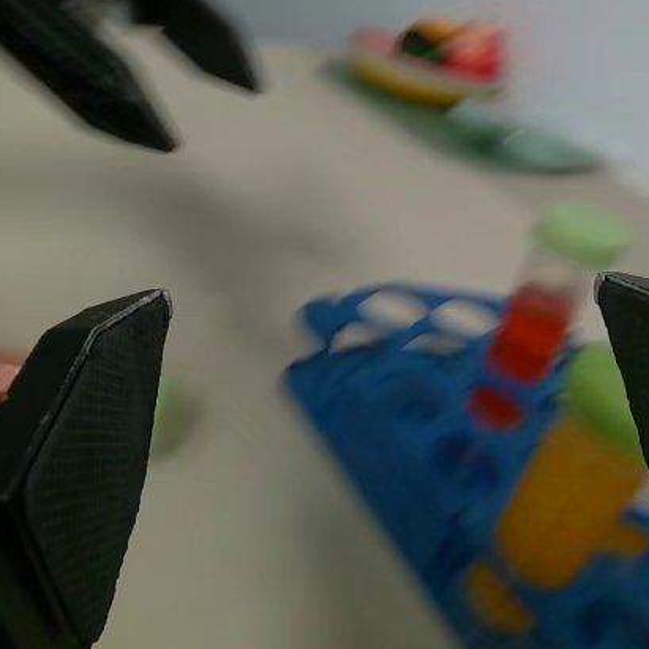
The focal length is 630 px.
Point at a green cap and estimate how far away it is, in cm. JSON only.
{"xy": [580, 231], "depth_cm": 22.7}
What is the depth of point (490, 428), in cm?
23.8
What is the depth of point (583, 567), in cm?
19.2
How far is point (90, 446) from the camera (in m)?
0.069
